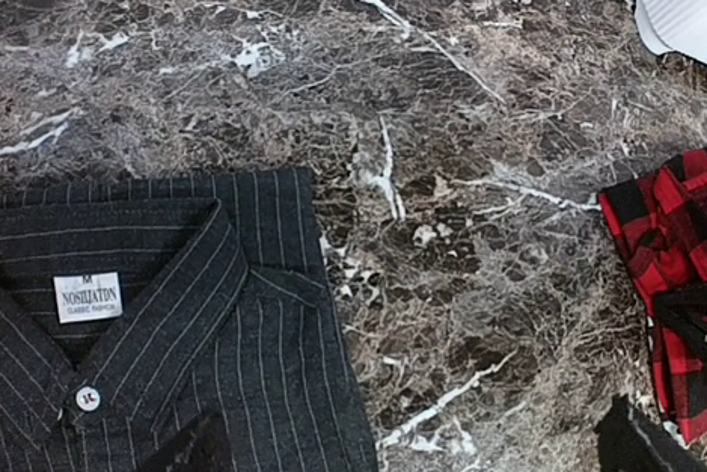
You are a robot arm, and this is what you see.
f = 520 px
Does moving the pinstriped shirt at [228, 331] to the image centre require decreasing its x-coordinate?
no
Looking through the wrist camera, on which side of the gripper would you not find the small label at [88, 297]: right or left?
right
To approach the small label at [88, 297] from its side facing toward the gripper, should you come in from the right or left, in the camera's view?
right
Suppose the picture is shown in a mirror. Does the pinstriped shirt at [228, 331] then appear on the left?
no
